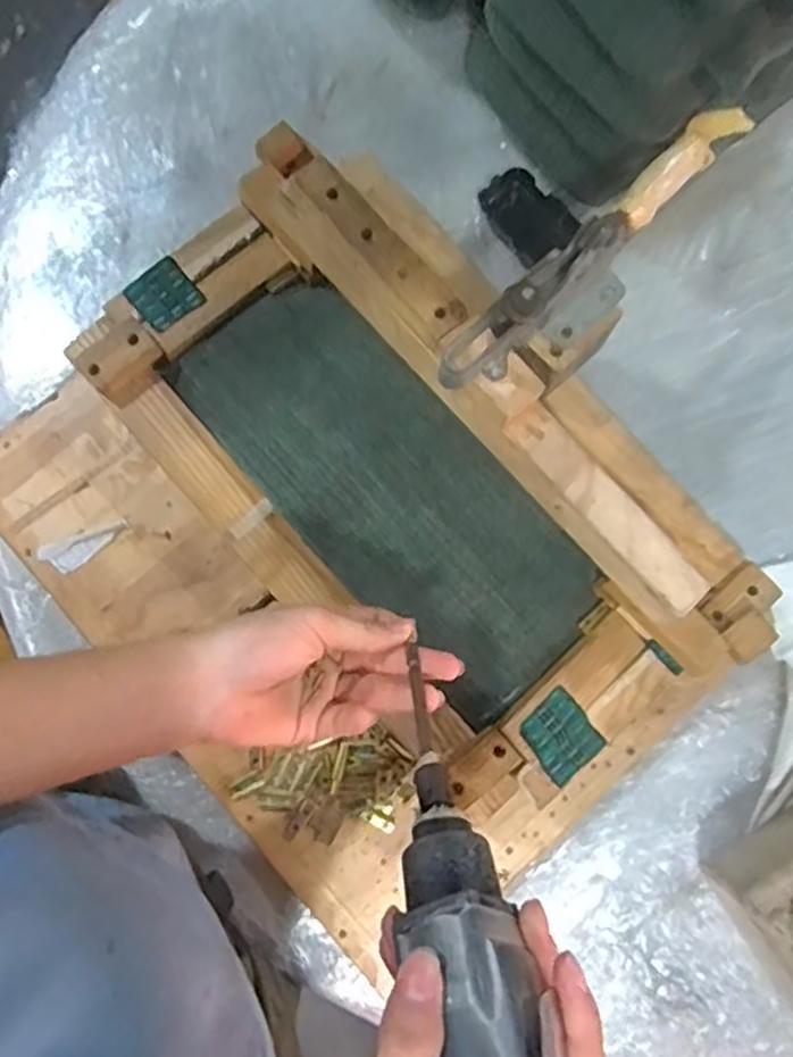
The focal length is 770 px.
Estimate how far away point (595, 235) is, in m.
0.472
